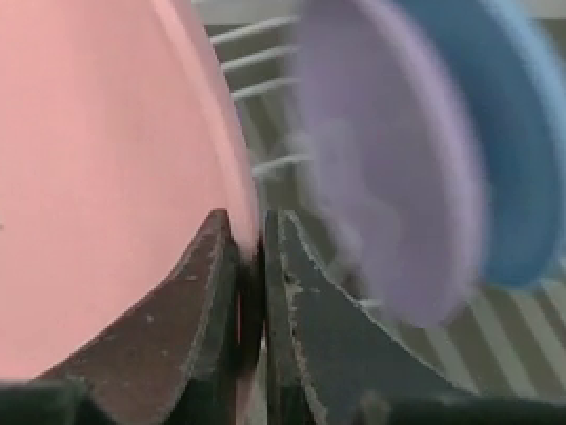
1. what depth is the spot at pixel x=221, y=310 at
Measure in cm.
10.1 centimeters
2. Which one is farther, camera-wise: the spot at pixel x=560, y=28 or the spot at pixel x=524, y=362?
the spot at pixel x=560, y=28
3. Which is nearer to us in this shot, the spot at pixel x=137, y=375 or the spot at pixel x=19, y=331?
the spot at pixel x=137, y=375
